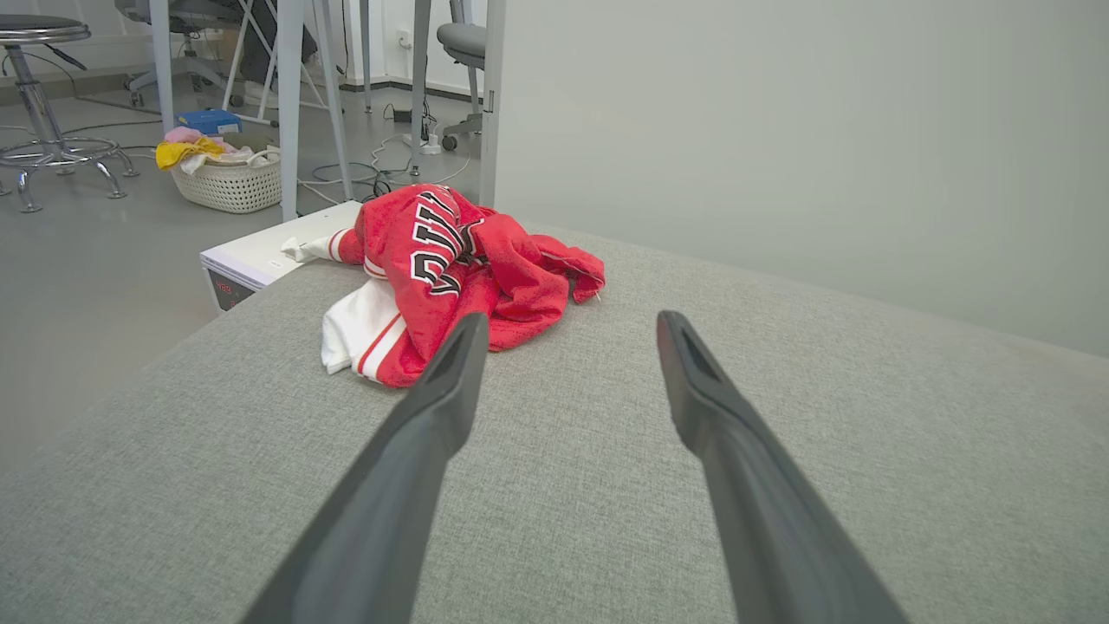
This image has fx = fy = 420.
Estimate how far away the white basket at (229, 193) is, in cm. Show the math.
Actual size ≈ 13.2 cm
Endpoints: (225, 163), (233, 212)
Size in the image = √((233 - 225)² + (212 - 163)²) = 50 px
Depth = focal length × actual size / size in the image = 420 × 13.2 / 50 = 110.9 cm
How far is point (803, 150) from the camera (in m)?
0.600
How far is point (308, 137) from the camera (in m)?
1.867
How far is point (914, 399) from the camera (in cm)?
30.2
